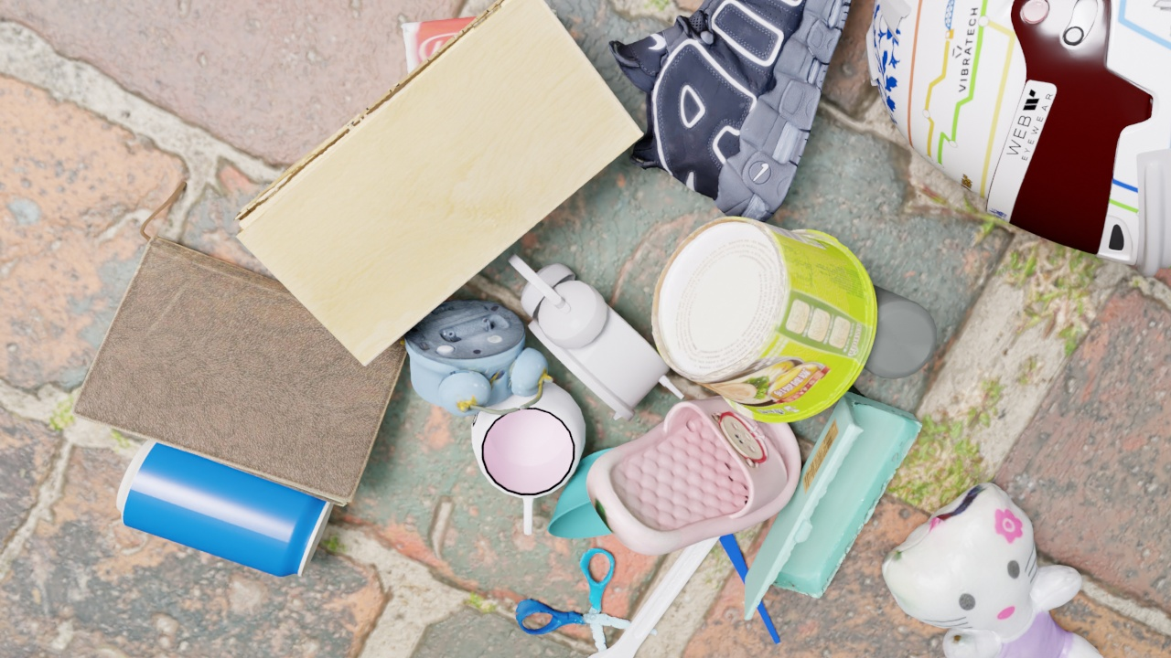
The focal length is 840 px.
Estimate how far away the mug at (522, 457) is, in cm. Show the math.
Edge pixels: (549, 380), (527, 534)
Real size ~ 12.4 cm
Size in the image = sqrt((549 - 527)**2 + (534 - 380)**2) = 156 px
Depth = focal length * real size / size in the image = 840 * 12.4 / 156 = 66.8 cm
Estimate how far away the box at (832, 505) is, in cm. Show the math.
Edge pixels: (864, 396), (746, 619)
Real size ~ 20.3 cm
Size in the image = sqrt((864 - 746)**2 + (619 - 396)**2) = 252 px
Depth = focal length * real size / size in the image = 840 * 20.3 / 252 = 67.7 cm
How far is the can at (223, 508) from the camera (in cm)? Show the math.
Edge pixels: (124, 478), (319, 543)
Real size ~ 16.2 cm
Size in the image = sqrt((319 - 124)**2 + (543 - 478)**2) = 206 px
Depth = focal length * real size / size in the image = 840 * 16.2 / 206 = 66.1 cm
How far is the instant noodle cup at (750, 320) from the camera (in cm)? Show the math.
Edge pixels: (651, 320), (877, 320)
Real size ~ 16.2 cm
Size in the image = 877 - 651 = 226 px
Depth = focal length * real size / size in the image = 840 * 16.2 / 226 = 60.2 cm
